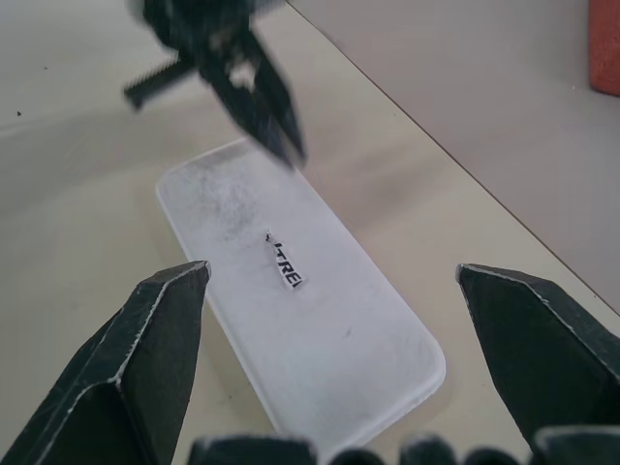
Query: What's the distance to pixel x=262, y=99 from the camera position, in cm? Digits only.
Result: 20.2
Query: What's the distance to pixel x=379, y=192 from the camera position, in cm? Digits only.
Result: 26.3
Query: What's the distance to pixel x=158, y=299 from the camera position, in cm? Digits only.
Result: 7.1
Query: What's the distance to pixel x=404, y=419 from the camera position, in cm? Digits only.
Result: 18.7
